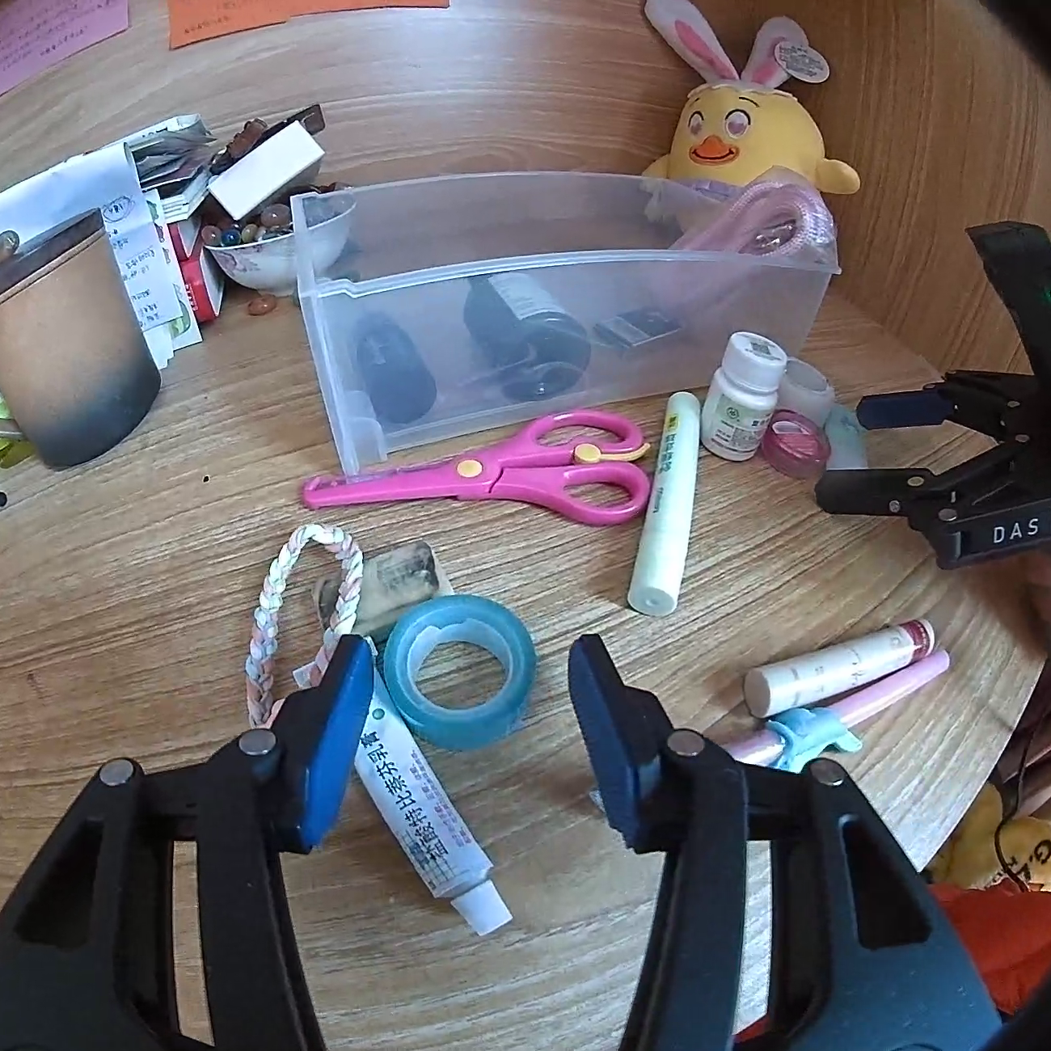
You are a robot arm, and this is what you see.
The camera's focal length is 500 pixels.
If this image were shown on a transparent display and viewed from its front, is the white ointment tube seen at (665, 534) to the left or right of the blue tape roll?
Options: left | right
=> right
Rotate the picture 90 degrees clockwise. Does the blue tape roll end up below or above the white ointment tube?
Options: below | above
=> above
